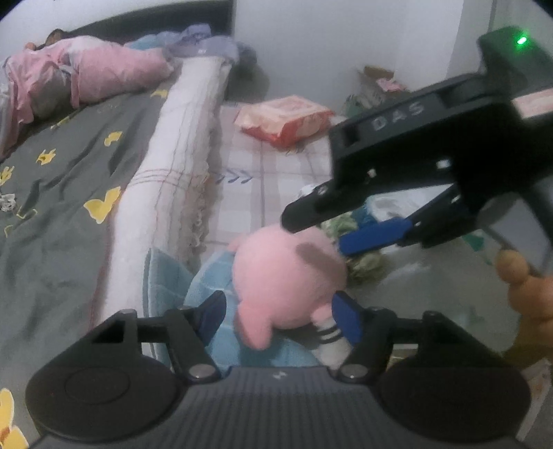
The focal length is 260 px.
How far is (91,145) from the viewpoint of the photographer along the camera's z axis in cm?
35.0

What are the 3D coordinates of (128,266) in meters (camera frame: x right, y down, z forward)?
(-0.113, 0.024, 0.167)

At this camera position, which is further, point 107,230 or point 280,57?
point 280,57

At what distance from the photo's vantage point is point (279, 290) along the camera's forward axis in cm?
16.5

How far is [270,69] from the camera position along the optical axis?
161.5 cm

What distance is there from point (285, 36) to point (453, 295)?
1930 mm

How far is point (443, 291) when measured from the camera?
0.166 metres

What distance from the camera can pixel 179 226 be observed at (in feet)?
0.753

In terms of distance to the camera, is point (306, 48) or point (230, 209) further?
point (306, 48)

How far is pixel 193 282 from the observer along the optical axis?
19.5 centimetres

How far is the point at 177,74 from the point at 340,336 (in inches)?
37.20

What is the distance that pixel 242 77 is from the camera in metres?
1.648

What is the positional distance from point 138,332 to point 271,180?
309 millimetres

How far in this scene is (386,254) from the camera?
0.201 meters

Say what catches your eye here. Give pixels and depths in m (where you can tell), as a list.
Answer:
- rolled blanket (172, 145): 0.299 m
- blue towel (207, 290)
- checked sheet (276, 179): 0.367 m

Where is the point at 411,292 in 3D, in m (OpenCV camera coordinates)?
(0.103, 0.045, 0.180)

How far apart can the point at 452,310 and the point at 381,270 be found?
0.225 feet

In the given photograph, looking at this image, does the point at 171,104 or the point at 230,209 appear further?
the point at 171,104
